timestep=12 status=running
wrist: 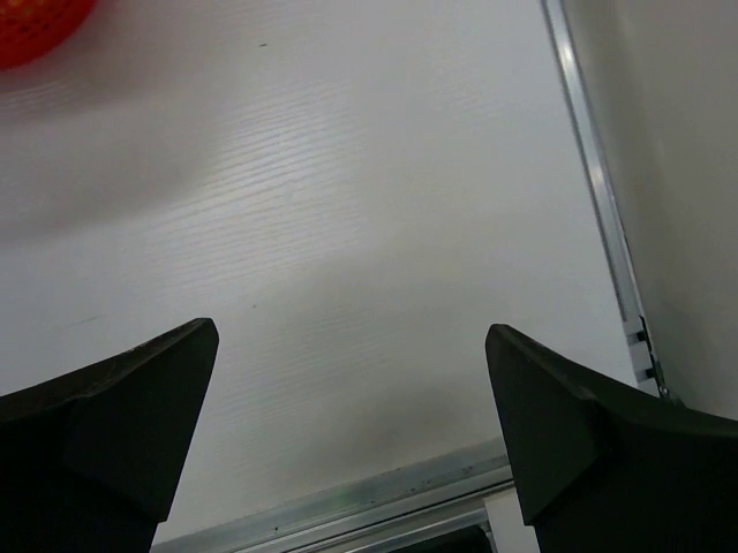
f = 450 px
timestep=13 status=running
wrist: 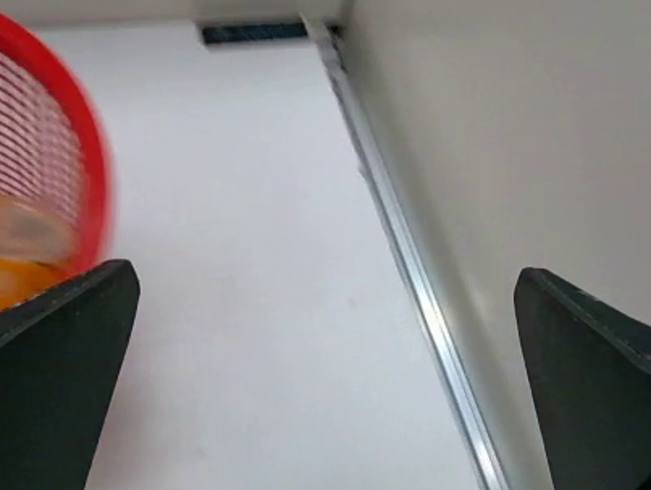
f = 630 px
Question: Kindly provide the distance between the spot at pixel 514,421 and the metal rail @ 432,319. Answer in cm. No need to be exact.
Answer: 10

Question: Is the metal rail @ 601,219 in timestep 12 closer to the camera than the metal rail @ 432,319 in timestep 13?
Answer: yes

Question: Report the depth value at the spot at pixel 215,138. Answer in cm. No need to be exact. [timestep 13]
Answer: 57

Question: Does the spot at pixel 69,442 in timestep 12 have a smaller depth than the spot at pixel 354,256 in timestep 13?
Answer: yes

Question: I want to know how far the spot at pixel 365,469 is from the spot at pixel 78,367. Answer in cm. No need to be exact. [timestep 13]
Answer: 38

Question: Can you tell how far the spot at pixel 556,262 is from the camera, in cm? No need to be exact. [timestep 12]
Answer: 31

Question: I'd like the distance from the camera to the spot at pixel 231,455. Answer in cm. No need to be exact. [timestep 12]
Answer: 30

